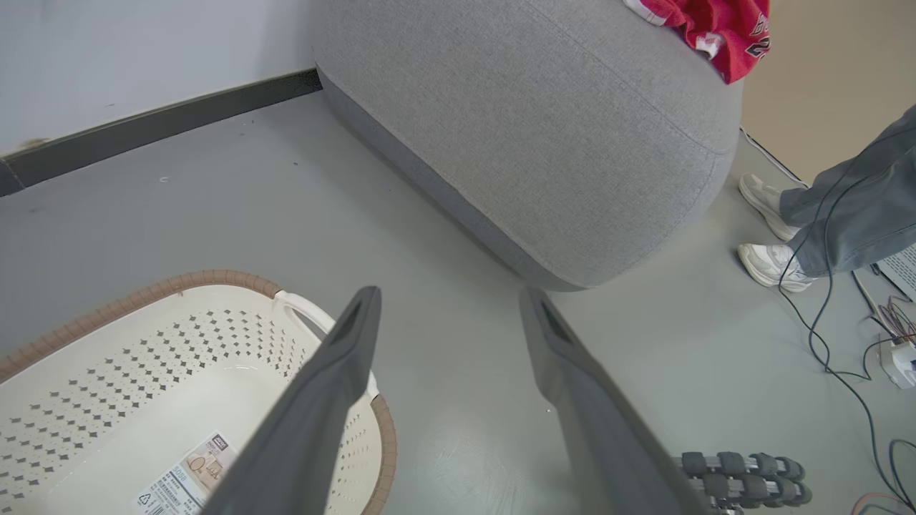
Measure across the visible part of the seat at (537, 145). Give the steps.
Real size ≈ 48.7 cm
Endpoints: (370, 145), (736, 145)
Size in the image = 736 - 370 = 366 px
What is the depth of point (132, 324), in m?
0.235
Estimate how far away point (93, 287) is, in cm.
34.3
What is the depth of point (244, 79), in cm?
49.7
